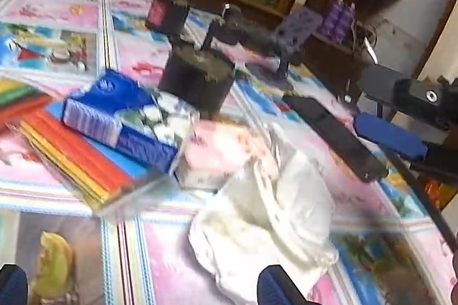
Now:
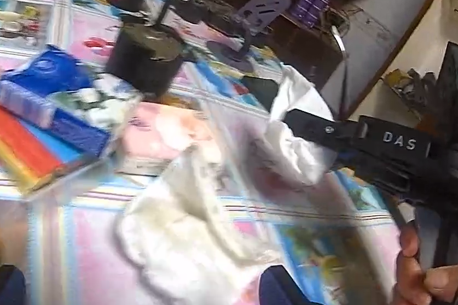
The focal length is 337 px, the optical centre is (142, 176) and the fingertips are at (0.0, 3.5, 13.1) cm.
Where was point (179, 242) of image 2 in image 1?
[245, 250]
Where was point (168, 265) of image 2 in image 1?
[237, 272]
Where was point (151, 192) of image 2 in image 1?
[214, 204]
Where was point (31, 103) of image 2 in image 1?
[98, 121]
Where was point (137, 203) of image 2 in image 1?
[203, 215]
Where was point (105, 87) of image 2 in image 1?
[166, 105]
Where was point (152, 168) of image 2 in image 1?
[213, 182]
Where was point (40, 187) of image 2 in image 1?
[109, 202]
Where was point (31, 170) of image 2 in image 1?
[100, 186]
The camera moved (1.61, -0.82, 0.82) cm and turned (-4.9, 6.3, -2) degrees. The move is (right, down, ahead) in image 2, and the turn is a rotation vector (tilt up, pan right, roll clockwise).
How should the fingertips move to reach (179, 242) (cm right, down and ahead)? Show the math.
In image 1: (245, 250)
Lens distortion: too large to triangulate
Depth by eye ≈ 17.1 cm
Right of the camera = (x - centre x) × depth / focal length = (179 - 142) × 17.1 / 337 = 1.9 cm
Down from the camera = (y - centre y) × depth / focal length = (242 - 176) × 17.1 / 337 = 3.3 cm
Offset = (right, down, depth) - fingertips = (1.9, 3.3, 17.1) - (0.0, 3.5, 13.1) = (1.9, -0.2, 4.0) cm
Would the fingertips close on that exact spot? no
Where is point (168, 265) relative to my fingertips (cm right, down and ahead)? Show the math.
In image 1: (237, 272)
Lens distortion: too large to triangulate
Depth by eye ≈ 16.3 cm
Right of the camera = (x - centre x) × depth / focal length = (168 - 142) × 16.3 / 337 = 1.3 cm
Down from the camera = (y - centre y) × depth / focal length = (265 - 176) × 16.3 / 337 = 4.3 cm
Offset = (right, down, depth) - fingertips = (1.3, 4.3, 16.3) - (0.0, 3.5, 13.1) = (1.3, 0.8, 3.2) cm
Would the fingertips close on that exact spot? no
